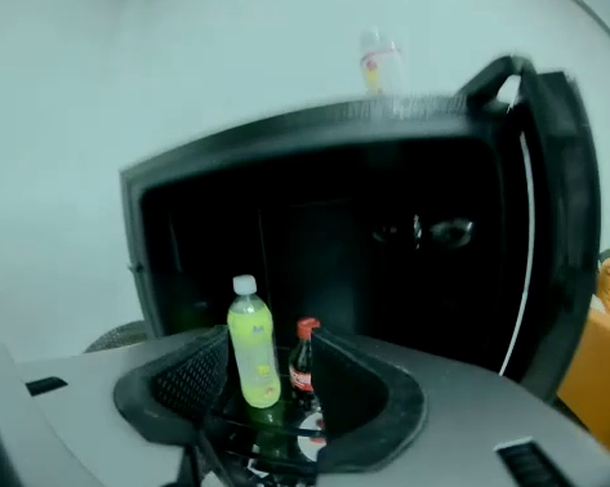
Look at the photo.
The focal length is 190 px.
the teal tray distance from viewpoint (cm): No teal tray in this image
depth reading for the red-capped cola bottle (cm): 25.0
yellow-green bottle in frame: Yes
